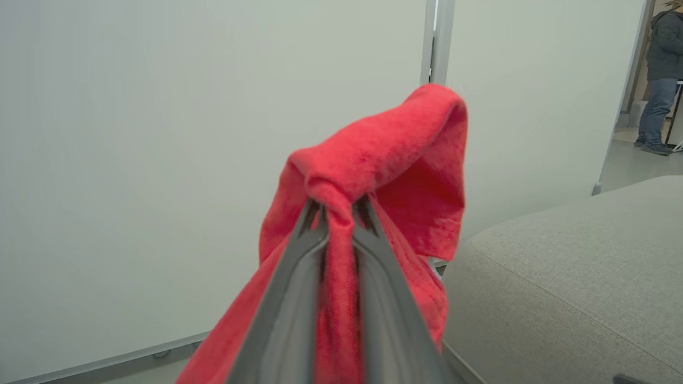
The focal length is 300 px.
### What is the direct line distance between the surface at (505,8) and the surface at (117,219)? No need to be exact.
about 1023 mm

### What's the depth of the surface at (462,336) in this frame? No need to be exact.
about 590 mm

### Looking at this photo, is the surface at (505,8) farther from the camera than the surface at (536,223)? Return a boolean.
true

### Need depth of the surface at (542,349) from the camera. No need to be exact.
about 454 mm

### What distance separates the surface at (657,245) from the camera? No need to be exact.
about 525 mm

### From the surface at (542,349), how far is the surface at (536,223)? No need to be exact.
about 263 mm

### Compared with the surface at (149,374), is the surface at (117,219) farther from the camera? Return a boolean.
false

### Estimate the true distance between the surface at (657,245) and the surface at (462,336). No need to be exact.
about 374 mm

